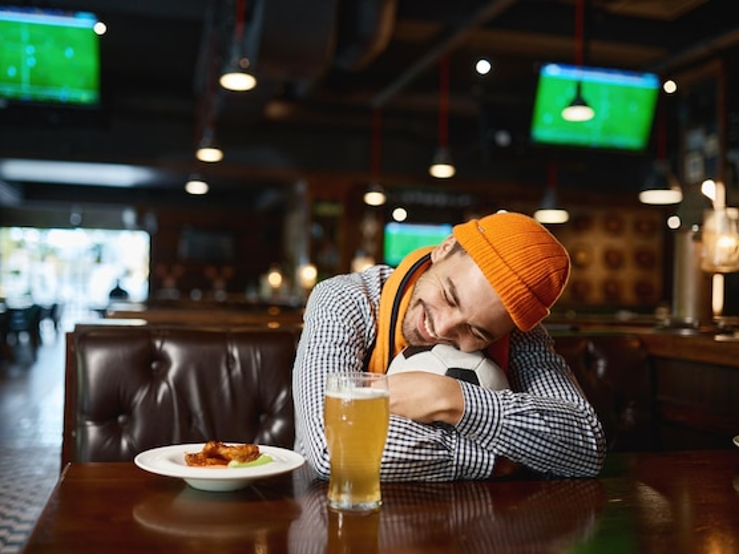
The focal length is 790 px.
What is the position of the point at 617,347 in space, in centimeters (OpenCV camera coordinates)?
(81, 23, 260)

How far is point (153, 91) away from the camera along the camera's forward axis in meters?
10.1

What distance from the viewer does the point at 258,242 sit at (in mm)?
17828

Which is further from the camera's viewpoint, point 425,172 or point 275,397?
point 425,172

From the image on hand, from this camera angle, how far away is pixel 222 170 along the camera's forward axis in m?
10.5

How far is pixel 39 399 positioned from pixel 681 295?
21.3ft

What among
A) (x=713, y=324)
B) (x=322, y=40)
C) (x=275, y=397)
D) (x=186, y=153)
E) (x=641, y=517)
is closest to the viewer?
(x=641, y=517)

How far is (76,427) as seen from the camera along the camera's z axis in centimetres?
205

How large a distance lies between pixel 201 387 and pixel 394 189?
9.25m

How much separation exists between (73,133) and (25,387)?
3.24 meters

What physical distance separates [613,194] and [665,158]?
377 centimetres

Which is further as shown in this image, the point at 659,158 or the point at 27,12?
the point at 659,158

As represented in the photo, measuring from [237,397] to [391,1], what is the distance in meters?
4.21

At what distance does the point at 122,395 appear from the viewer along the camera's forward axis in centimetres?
204

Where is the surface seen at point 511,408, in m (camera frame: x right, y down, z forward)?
(0.26, 0.24, 1.46)

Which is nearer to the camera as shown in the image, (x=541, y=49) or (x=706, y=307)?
(x=706, y=307)

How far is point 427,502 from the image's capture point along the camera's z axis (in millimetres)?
1243

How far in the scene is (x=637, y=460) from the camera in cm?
163

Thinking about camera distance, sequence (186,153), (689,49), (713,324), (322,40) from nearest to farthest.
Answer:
1. (713,324)
2. (322,40)
3. (689,49)
4. (186,153)

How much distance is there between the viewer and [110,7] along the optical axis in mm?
7312

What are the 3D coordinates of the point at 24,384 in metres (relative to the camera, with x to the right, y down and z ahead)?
(-3.87, 1.21, 8.80)

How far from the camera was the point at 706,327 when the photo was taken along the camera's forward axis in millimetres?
2960

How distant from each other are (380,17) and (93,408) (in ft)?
14.8
